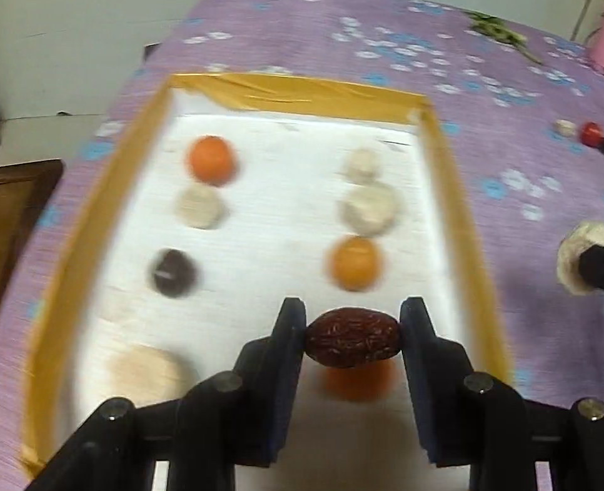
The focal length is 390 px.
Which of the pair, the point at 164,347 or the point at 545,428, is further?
the point at 164,347

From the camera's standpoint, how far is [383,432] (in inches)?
6.89

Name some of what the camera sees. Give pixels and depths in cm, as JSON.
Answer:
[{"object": "tray", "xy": [294, 92], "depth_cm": 30.5}, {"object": "dark red date", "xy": [354, 336], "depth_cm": 11.3}]

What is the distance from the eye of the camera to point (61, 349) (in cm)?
17.0

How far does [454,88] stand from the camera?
1.280 feet

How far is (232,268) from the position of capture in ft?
0.757

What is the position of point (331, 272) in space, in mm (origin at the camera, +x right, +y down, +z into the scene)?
(17, 15, 217)

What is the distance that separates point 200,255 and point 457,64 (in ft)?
1.345

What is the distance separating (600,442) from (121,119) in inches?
14.57

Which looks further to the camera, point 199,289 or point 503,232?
point 503,232

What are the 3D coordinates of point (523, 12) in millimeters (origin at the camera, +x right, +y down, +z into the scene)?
(818, -871, 1072)

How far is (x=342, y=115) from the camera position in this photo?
0.317m

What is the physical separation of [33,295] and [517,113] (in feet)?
1.586

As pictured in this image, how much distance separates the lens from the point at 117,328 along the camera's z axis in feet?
0.655

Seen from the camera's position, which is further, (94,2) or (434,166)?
(94,2)

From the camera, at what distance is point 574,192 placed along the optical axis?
11.60 inches

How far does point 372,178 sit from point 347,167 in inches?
0.86

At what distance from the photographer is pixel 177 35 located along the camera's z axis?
419 millimetres
